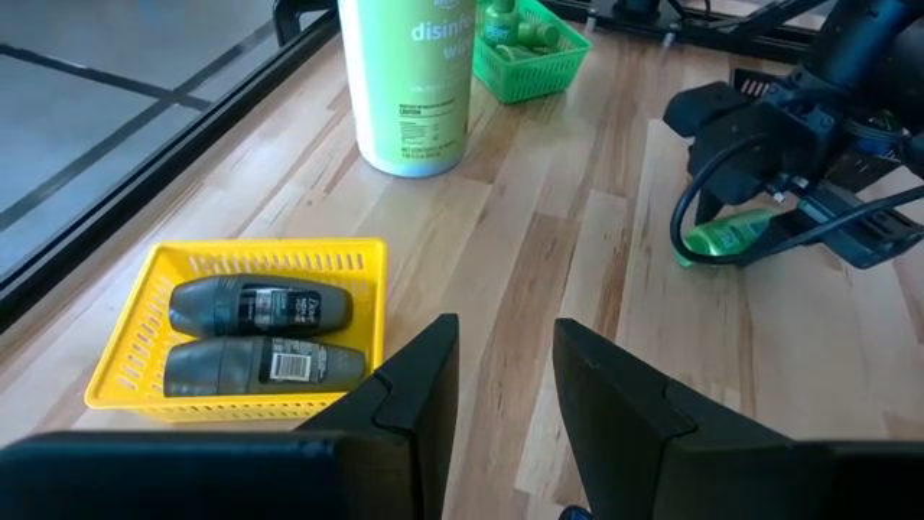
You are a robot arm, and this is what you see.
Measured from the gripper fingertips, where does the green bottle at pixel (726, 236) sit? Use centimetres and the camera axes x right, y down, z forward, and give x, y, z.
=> (19.9, -4.1, 26.1)
